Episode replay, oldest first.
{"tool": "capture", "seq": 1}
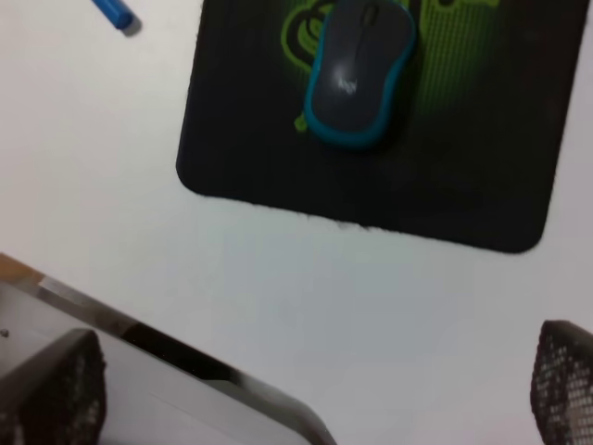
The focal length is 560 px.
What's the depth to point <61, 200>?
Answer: 41 cm
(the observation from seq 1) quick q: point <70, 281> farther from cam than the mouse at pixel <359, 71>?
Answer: Yes
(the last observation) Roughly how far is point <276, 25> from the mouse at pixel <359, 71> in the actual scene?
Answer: 8 cm
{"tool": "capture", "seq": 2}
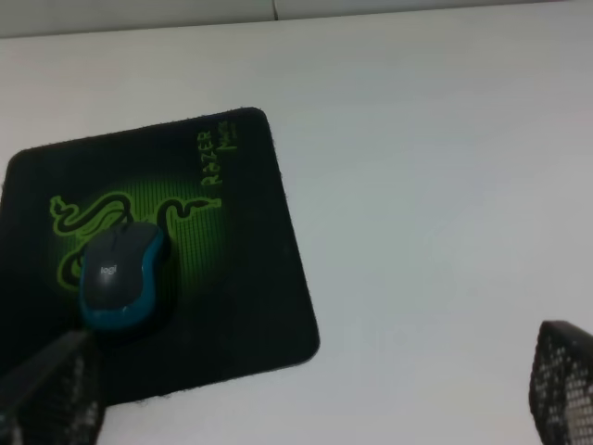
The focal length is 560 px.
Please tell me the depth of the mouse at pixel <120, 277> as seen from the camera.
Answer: 39 cm
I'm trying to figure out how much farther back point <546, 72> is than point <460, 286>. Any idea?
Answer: 13 cm
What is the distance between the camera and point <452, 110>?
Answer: 52 cm
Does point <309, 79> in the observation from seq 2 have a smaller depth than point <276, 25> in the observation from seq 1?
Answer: No
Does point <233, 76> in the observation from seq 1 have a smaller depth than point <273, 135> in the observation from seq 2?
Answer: Yes
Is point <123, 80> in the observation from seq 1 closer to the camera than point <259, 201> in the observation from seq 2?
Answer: Yes
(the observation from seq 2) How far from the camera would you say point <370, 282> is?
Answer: 41 cm
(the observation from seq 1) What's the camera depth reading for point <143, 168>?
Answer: 40 cm
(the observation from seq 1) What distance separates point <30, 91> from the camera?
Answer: 42 cm
